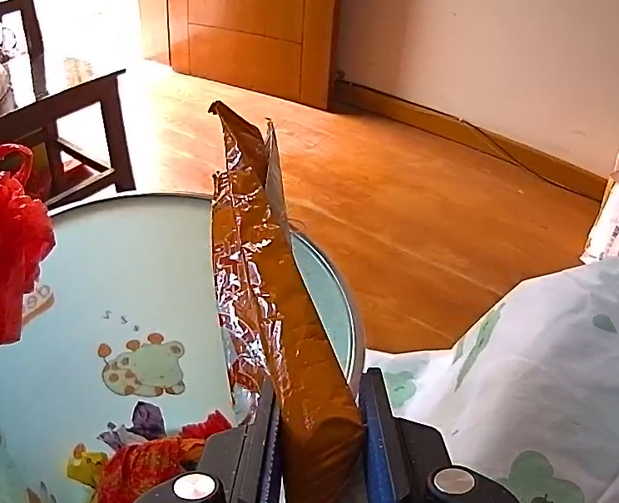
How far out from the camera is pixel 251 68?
1877 mm

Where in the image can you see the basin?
[7,356]

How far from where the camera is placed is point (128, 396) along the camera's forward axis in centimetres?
38.1

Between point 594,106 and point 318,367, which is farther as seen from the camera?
point 594,106

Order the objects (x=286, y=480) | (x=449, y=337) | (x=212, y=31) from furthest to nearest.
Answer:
(x=212, y=31) → (x=449, y=337) → (x=286, y=480)

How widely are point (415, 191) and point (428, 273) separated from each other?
1.112ft

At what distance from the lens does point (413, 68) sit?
5.425ft

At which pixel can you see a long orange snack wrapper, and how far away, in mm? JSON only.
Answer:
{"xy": [273, 298], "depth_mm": 123}

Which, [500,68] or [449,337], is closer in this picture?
[449,337]

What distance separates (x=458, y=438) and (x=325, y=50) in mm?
1664

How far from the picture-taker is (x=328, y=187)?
1434mm

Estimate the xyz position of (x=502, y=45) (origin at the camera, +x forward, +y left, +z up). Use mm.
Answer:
(1435, -602, 647)

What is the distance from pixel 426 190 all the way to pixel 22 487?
133.7cm

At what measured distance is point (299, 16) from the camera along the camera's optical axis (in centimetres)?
164.7

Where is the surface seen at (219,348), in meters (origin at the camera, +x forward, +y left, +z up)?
(0.360, 0.065, -0.069)

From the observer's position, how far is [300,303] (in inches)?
4.77

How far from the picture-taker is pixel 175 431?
1.268 ft

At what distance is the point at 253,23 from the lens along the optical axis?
1759 millimetres

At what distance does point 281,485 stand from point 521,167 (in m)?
1.687
